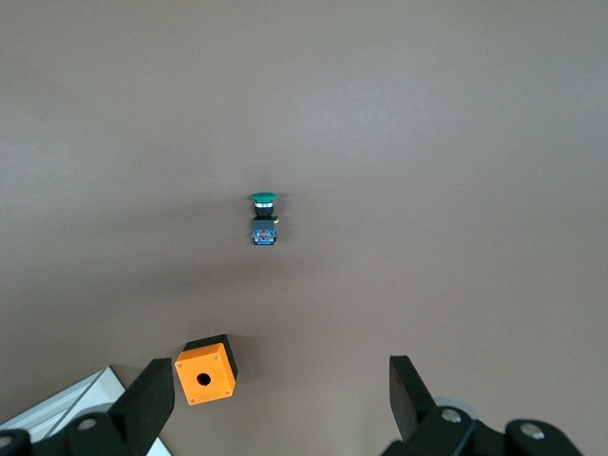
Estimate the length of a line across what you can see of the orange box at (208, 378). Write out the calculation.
Real span ≈ 9.8 cm
Edge pixels: (199, 340), (214, 399)
Span in the image = √((214 - 199)² + (399 - 340)²) = 61 px
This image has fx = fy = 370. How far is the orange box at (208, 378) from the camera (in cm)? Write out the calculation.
Depth = focal length · real span / span in the image = 370 · 9.8 / 61 = 59.4 cm
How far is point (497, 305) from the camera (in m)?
0.628
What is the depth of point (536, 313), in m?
0.632
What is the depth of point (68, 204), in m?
0.582
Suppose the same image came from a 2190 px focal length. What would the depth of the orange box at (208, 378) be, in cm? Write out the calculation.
Depth = focal length · real span / span in the image = 2190 · 9.8 / 61 = 351.8 cm
